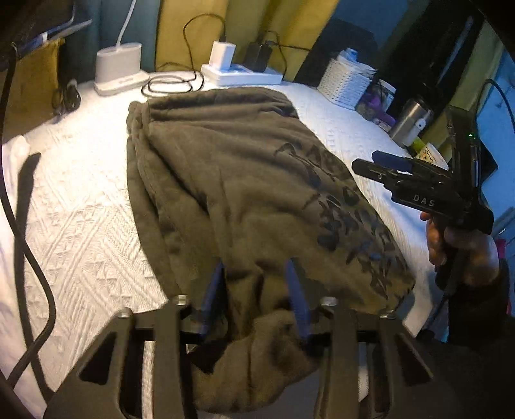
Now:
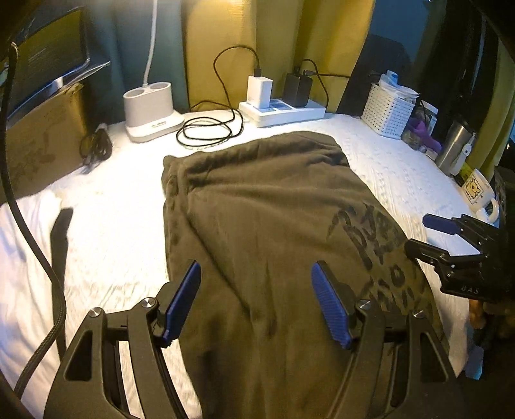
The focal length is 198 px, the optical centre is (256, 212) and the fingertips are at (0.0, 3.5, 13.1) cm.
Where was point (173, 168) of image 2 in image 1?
[138, 108]
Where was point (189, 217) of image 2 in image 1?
[149, 139]
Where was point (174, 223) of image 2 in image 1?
[137, 146]
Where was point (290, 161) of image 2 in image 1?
[244, 108]
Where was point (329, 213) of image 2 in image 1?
[276, 143]
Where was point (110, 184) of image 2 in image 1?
[78, 129]
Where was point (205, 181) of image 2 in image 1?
[166, 117]
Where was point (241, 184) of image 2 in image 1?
[198, 120]
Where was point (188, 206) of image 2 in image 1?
[149, 131]
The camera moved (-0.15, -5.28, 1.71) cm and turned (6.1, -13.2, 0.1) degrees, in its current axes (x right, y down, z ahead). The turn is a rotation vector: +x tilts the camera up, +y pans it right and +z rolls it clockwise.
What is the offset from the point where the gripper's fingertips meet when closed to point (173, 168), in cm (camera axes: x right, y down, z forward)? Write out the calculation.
In image 1: (138, 108)
Lens distortion: too large to triangulate
Estimated depth ≈ 19.8 cm
Right of the camera ≈ -8.9 cm
Down from the camera ≈ -4.8 cm
Offset = (right, down, depth) - fingertips = (-8.9, -4.8, 19.8) - (0.0, 3.5, 13.1) = (-8.9, -8.3, 6.7) cm
If I closed now, would that point be between the fingertips? no
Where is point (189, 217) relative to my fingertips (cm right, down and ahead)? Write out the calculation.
In image 1: (149, 139)
Lens distortion: too large to triangulate
Estimated depth ≈ 16.8 cm
Right of the camera ≈ -5.9 cm
Down from the camera ≈ 0.4 cm
Offset = (right, down, depth) - fingertips = (-5.9, 0.4, 16.8) - (0.0, 3.5, 13.1) = (-5.9, -3.1, 3.7) cm
If I closed now, would that point be between the fingertips? no
